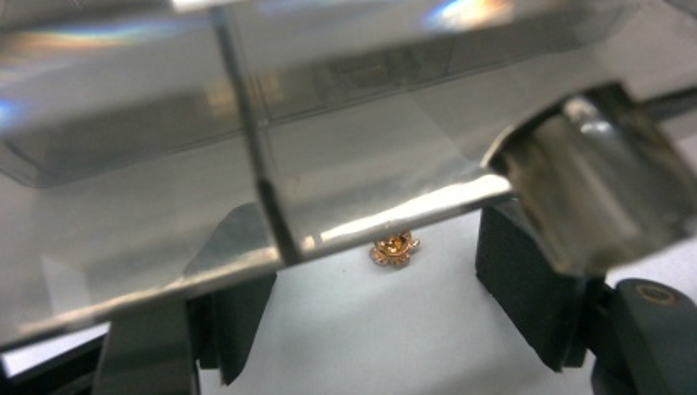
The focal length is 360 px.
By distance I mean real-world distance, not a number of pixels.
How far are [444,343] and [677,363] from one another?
5.5 cm

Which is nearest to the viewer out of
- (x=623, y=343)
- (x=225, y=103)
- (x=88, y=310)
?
(x=623, y=343)

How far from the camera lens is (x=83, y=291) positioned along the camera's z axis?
10.5 centimetres

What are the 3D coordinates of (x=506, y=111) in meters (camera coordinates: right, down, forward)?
(0.057, -0.031, 0.132)

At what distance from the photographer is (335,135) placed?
124mm

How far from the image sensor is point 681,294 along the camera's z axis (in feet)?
0.195

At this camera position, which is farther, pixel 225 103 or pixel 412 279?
pixel 225 103

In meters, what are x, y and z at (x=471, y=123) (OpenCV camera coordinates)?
(0.043, -0.026, 0.127)

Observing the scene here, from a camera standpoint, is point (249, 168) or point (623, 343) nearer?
point (623, 343)

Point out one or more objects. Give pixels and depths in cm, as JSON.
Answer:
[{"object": "tiny gold flower-shaped bead", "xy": [393, 247], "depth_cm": 10.7}]

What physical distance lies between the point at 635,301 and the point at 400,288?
57 millimetres

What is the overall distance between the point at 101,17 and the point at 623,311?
23.6cm

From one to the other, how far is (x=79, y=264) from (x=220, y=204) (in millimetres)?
50

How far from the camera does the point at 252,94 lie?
14.2 cm

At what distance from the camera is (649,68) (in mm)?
151

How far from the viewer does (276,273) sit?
0.317 feet

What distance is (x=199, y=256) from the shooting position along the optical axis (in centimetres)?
9.3

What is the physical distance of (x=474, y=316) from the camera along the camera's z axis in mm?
100
